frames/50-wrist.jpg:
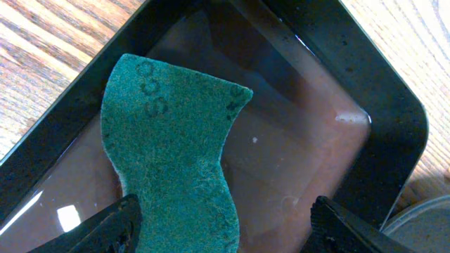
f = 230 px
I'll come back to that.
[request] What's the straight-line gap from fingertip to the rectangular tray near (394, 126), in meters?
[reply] 0.152 m
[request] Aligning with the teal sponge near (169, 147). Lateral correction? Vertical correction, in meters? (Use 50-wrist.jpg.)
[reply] left 0.027 m; up 0.015 m
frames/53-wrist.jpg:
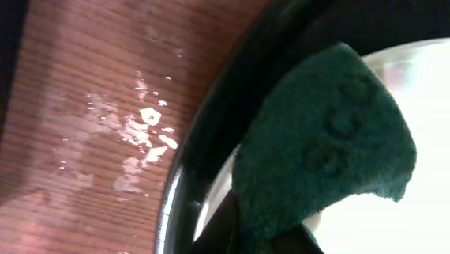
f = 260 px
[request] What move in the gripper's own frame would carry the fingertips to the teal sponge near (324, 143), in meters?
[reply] right 0.021 m; up 0.031 m; back 0.007 m
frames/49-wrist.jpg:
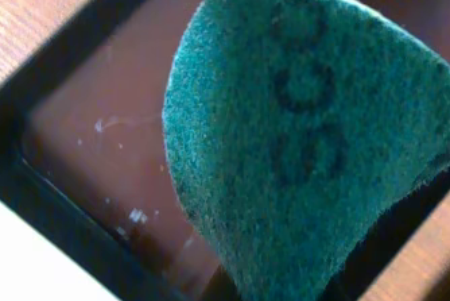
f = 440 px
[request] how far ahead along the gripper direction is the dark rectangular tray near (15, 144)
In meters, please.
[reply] 0.117 m
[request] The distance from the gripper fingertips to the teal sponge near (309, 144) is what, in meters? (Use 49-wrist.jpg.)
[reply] 0.041 m
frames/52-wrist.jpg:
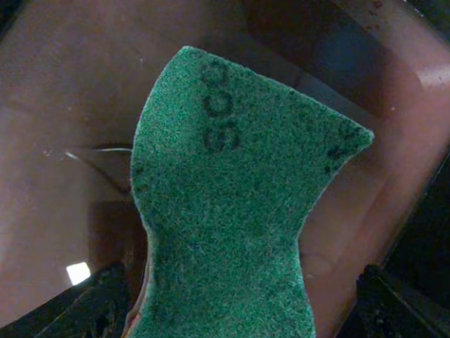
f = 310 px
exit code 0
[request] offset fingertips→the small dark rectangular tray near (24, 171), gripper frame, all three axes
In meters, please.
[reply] left 0.077 m; up 0.025 m; forward 0.026 m
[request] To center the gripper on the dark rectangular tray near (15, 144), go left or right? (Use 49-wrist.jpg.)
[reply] left
